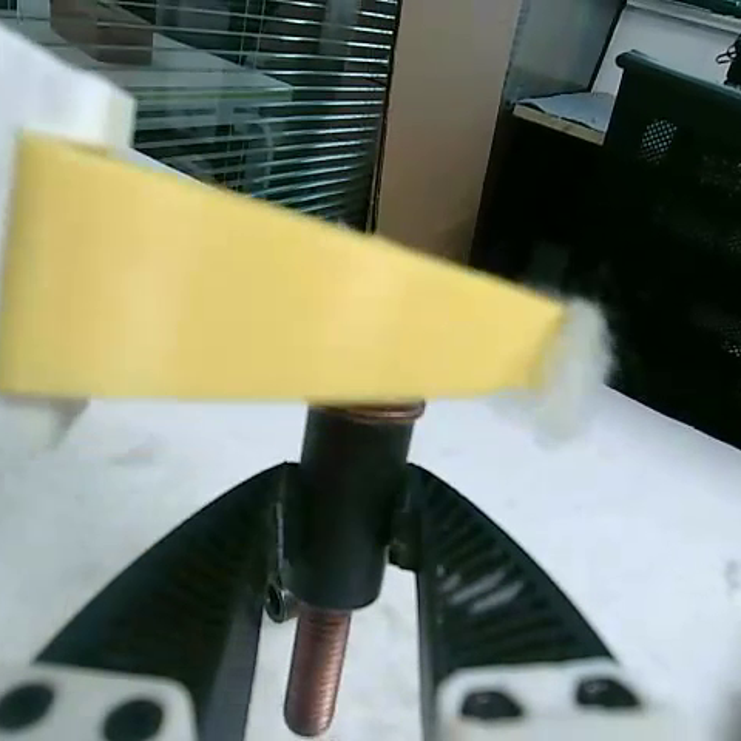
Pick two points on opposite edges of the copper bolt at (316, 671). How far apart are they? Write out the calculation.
Real size ≈ 1.0 cm
Edges: (290, 667), (340, 676)
Size in the image = √((340 − 290)² + (676 − 667)²) = 51 px
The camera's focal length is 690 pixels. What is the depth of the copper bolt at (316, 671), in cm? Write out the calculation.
Distance = focal length × real size ÷ size in the image = 690 × 1.0 ÷ 51 = 13.5 cm
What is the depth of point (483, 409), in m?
0.402
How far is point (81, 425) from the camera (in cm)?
31.1
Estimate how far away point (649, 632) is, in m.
0.288
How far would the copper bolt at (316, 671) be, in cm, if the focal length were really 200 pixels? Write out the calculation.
Distance = focal length × real size ÷ size in the image = 200 × 1.0 ÷ 51 = 3.9 cm
